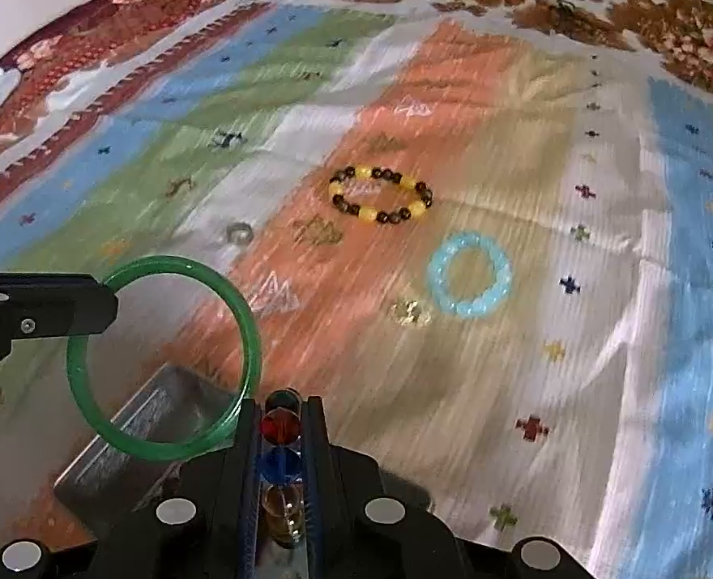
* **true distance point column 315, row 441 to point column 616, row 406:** 248mm
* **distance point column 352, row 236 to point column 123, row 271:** 221mm
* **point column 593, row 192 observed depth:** 400mm
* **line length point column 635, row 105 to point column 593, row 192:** 220mm
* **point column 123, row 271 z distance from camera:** 173mm
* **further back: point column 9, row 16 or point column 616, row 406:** Point column 9, row 16
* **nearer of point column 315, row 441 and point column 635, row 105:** Point column 315, row 441
